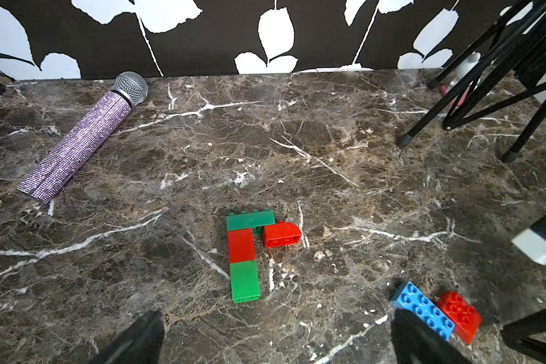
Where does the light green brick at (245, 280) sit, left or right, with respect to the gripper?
Left, no doubt.
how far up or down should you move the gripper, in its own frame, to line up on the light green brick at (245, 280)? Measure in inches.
Move 5.0 inches down.
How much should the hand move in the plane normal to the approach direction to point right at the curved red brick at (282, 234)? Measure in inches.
Go 0.4 inches to the right and 4.0 inches down.
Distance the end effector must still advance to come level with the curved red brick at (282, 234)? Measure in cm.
About 18.3 centimetres along the axis.
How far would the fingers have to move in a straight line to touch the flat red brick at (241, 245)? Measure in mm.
202 millimetres in a straight line.
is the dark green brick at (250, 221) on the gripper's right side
no
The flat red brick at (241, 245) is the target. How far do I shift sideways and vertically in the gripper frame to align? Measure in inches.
Aligning the claw with the flat red brick at (241, 245) in the gripper's frame takes 1.6 inches to the left and 4.1 inches down.
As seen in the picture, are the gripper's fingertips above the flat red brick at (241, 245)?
No.
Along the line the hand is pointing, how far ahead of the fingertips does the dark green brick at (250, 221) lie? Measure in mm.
I'd say 194 millimetres.
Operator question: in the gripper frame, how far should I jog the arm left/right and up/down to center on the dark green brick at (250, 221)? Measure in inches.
The sideways and vertical offset from the gripper's axis to the dark green brick at (250, 221) is 1.2 inches to the left and 3.5 inches down.
